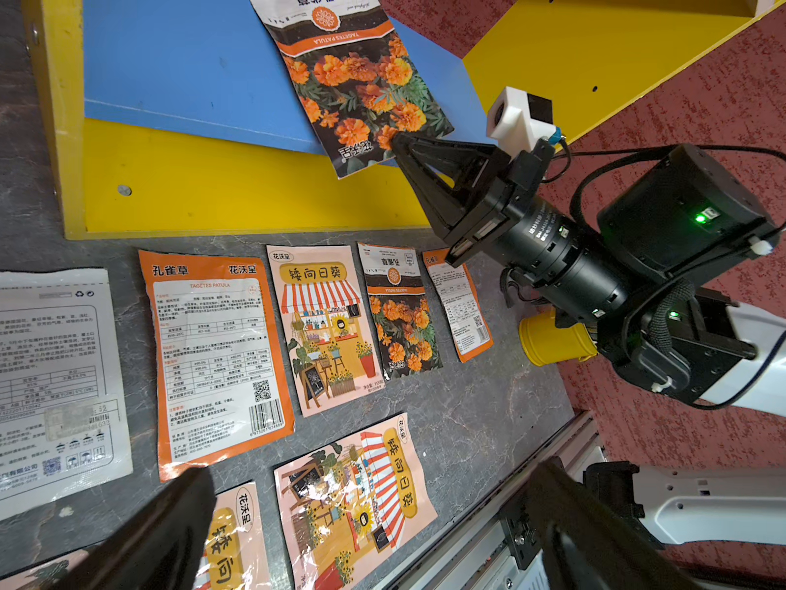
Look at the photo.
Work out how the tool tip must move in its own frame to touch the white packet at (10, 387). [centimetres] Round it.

Go 23 centimetres to the left, 6 centimetres down and 10 centimetres forward.

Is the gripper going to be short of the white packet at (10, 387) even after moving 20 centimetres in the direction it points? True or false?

False

